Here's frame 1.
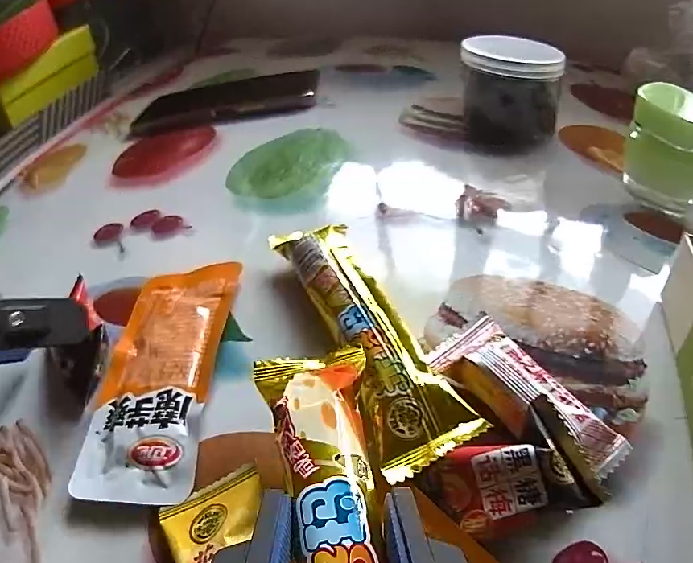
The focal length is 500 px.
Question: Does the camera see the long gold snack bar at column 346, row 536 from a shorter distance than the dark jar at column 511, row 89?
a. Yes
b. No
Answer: a

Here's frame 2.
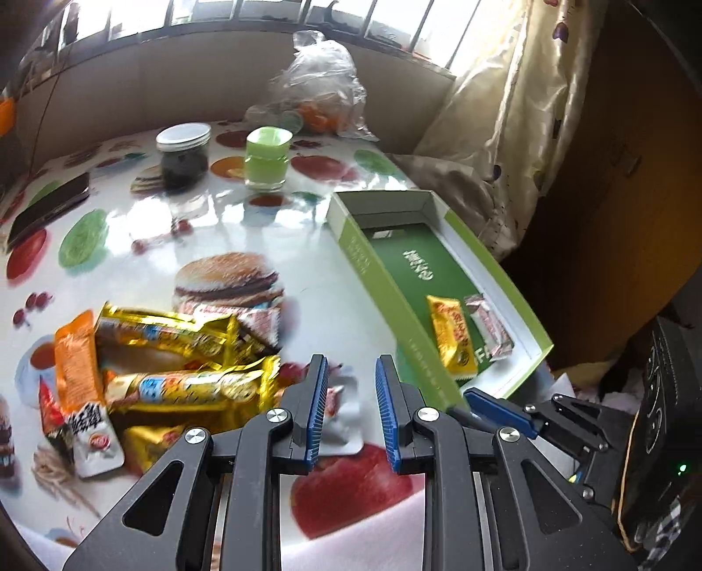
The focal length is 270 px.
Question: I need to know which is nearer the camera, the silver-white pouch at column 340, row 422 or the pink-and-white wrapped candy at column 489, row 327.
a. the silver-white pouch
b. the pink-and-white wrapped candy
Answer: a

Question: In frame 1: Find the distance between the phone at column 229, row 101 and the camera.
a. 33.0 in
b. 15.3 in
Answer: b

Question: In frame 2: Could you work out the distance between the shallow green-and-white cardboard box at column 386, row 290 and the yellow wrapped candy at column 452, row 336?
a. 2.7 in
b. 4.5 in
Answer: a

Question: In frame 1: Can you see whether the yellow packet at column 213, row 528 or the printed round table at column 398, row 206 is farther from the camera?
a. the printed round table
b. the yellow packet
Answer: a

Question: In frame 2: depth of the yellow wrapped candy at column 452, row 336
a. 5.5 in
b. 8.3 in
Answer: b

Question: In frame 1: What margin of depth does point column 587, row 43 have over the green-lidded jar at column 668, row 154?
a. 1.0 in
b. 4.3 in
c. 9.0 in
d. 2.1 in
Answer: c

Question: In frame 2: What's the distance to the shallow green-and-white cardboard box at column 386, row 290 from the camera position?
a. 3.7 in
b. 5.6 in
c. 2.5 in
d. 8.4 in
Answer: d

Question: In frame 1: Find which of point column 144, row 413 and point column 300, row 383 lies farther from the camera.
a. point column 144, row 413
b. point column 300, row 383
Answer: a

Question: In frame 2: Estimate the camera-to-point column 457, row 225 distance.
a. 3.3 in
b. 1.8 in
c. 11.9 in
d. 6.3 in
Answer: c

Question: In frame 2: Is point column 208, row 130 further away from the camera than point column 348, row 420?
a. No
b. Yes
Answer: b

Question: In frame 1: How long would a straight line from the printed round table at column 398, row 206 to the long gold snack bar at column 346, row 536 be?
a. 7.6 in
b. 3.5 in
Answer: a

